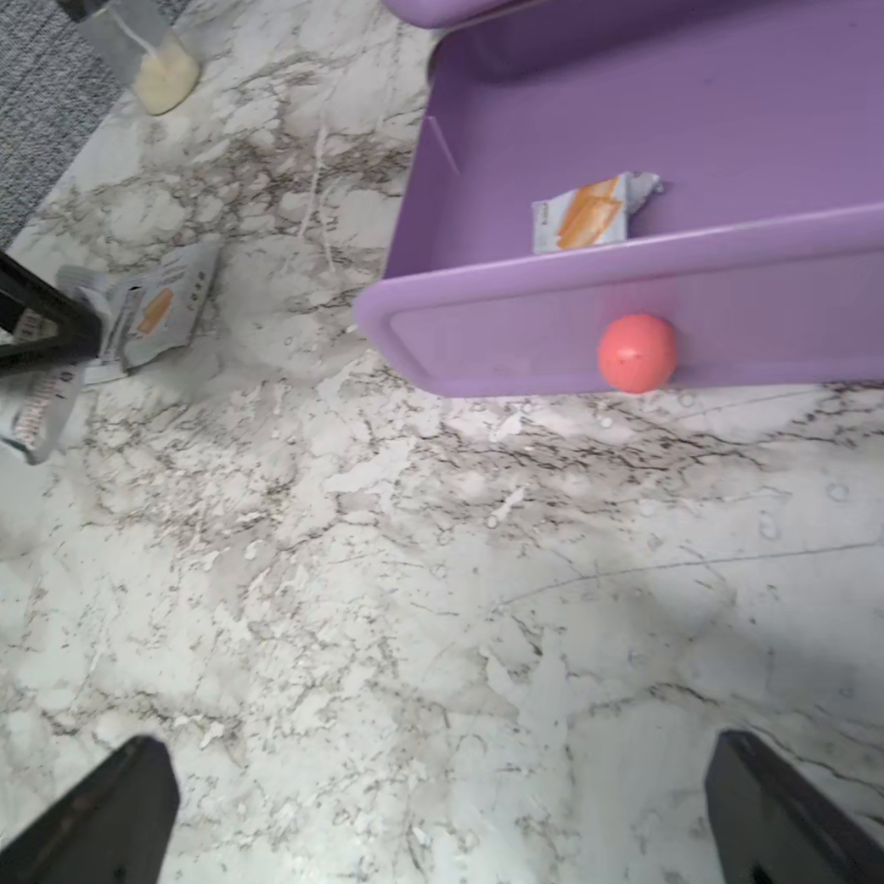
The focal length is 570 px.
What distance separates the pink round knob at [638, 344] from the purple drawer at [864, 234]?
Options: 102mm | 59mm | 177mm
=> 59mm
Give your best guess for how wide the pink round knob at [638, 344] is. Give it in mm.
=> 23mm
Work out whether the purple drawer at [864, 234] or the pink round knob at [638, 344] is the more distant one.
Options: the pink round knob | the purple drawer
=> the pink round knob
